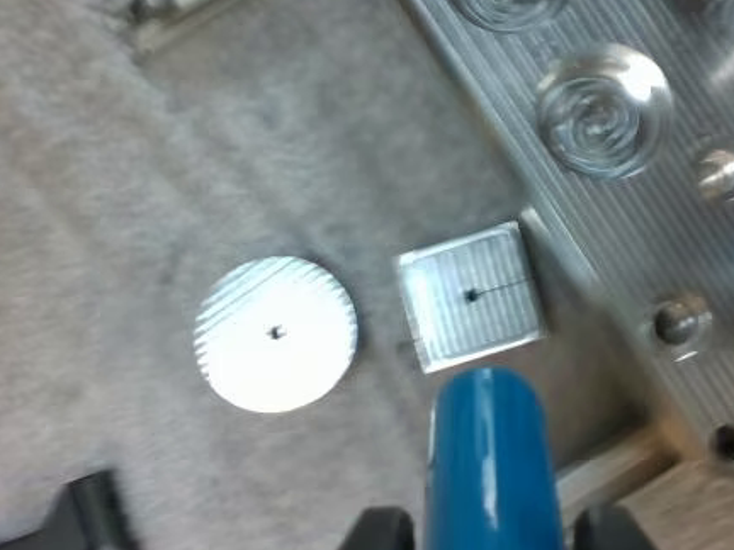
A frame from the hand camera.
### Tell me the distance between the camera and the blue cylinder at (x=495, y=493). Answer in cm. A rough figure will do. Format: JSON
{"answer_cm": 12}

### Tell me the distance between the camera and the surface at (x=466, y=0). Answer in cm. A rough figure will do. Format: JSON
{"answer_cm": 31}

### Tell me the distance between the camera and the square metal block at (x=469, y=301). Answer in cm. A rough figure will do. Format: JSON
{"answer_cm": 33}

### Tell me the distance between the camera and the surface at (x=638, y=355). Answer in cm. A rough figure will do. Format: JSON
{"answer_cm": 30}

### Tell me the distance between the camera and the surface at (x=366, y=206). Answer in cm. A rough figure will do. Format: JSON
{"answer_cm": 36}

